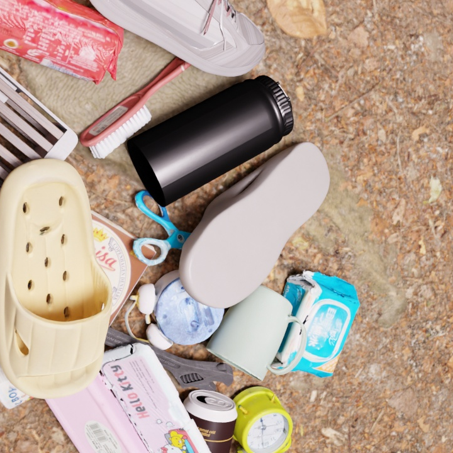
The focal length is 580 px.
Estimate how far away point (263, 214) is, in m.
0.676
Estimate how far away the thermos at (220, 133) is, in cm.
67.0
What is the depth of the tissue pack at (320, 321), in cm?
77.6
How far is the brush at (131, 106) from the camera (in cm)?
66.3
